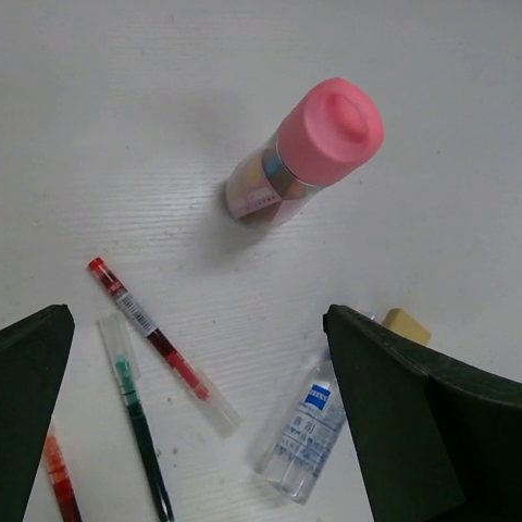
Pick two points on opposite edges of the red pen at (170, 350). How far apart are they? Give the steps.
Real size ≈ 14.1 cm
Edge pixels: (96, 258), (233, 430)
Size in the image = sqrt((233 - 96)^2 + (430 - 258)^2) = 220 px
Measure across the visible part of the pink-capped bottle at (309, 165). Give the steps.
Real size ≈ 3.7 cm
Edge pixels: (276, 132), (329, 185)
Size in the image = sqrt((329 - 276)^2 + (185 - 132)^2) = 75 px
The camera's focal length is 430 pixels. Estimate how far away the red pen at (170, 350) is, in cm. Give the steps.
Depth = focal length * real size / size in the image = 430 * 14.1 / 220 = 27.6 cm
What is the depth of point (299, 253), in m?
0.309
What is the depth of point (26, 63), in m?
0.279
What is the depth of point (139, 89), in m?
0.297
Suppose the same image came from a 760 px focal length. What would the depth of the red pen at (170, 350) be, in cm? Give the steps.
Depth = focal length * real size / size in the image = 760 * 14.1 / 220 = 48.7 cm
